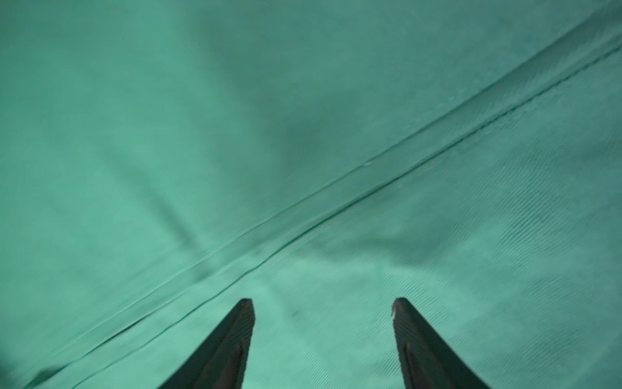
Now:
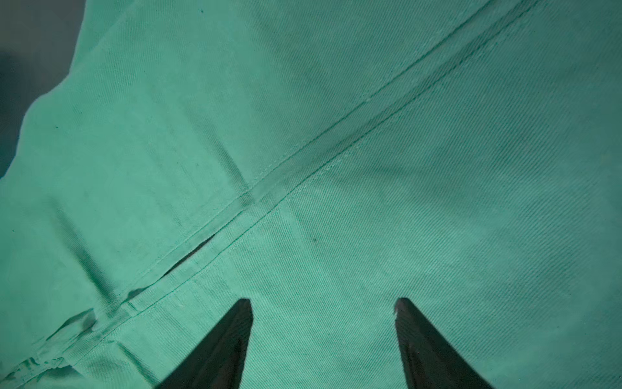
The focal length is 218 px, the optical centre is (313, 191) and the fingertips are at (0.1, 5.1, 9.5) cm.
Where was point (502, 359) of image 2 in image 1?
out of view
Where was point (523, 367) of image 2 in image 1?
out of view
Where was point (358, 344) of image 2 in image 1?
out of view
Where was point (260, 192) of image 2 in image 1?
[223, 261]
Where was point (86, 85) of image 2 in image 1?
out of view
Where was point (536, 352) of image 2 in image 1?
out of view
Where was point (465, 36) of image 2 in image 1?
[493, 99]
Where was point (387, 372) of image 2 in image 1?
out of view
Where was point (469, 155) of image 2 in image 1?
[480, 228]
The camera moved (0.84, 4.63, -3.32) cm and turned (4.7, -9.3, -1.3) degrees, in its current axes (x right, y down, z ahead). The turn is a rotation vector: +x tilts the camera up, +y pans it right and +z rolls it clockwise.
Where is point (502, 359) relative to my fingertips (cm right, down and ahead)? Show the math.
In image 1: out of view, so can't triangulate
Depth by eye ≈ 14.0 cm
Right of the camera ≈ 12.1 cm
Down from the camera ≈ 10.1 cm
Offset = (right, down, depth) - fingertips = (12.1, 10.1, 14.0) - (0.1, 5.1, 9.5) = (12.0, 5.0, 4.5) cm
Between the fingers? no
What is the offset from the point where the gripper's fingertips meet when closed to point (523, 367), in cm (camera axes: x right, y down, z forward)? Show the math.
In image 1: out of view, so can't triangulate
Depth by eye ≈ 13.7 cm
Right of the camera ≈ 13.2 cm
Down from the camera ≈ 10.4 cm
Offset = (right, down, depth) - fingertips = (13.2, 10.4, 13.7) - (0.1, 5.1, 9.5) = (13.1, 5.3, 4.2) cm
Between the fingers? no
